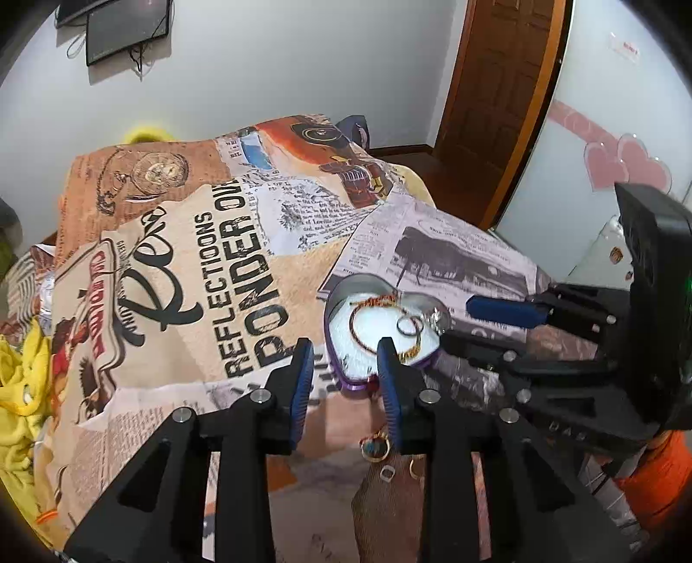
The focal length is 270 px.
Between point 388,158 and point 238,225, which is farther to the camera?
point 388,158

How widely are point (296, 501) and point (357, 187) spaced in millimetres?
427

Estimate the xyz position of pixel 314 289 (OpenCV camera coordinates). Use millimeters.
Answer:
(-32, 10, 258)

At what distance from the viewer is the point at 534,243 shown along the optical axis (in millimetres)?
1017

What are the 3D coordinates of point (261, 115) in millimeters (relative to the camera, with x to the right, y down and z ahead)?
(-457, -867, 1165)

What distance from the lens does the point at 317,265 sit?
27.4 cm

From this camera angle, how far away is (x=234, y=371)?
7.56 inches

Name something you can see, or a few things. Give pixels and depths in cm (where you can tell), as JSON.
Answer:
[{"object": "orange sleeve", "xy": [658, 477]}, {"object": "red-gold braided bracelet", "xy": [353, 323]}, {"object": "silver ring", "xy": [400, 329]}, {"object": "blue stone", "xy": [374, 446], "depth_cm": 15.8}, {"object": "purple heart-shaped box", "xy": [331, 321], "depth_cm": 20.1}, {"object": "wooden door", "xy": [498, 87], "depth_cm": 123.3}]

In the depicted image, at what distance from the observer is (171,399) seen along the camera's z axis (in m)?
0.146

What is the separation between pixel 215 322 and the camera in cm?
22.0

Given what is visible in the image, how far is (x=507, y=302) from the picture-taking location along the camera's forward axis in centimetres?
15.7

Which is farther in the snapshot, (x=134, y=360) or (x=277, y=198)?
(x=277, y=198)

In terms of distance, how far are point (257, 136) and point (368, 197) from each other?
1.398ft

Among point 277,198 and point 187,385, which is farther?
point 277,198

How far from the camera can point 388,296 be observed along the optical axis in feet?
0.733

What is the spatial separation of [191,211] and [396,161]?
1866 mm

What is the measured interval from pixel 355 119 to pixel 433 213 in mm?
1216

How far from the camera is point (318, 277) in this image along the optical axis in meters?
0.267
